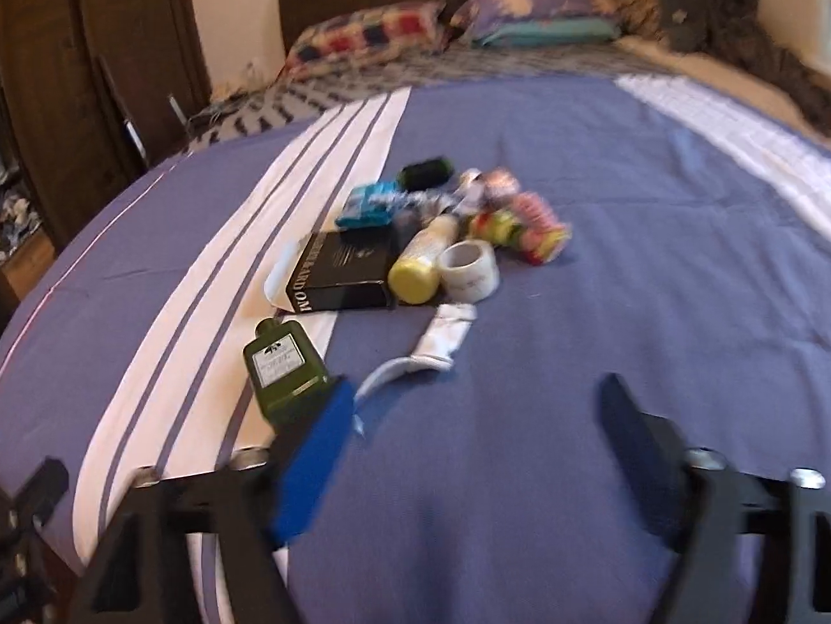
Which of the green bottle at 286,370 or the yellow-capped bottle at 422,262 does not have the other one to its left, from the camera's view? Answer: The green bottle.
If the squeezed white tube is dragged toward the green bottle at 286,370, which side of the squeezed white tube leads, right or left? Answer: Left.
